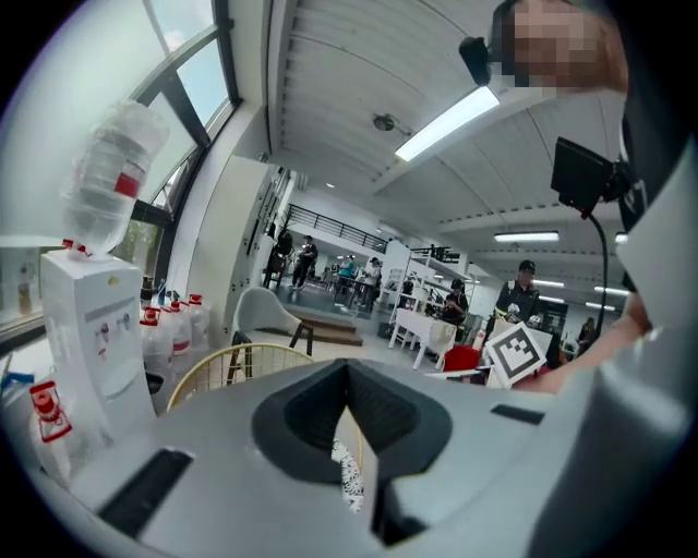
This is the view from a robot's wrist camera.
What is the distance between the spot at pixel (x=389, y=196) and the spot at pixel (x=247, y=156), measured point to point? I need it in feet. 8.3 ft.
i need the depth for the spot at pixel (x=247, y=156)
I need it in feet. 4.8 ft.
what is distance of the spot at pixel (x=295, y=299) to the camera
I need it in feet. 10.8 ft.
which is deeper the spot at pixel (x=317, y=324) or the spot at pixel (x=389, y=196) The spot at pixel (x=389, y=196).
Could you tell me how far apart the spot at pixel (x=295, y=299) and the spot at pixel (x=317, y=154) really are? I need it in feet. 8.9 ft.
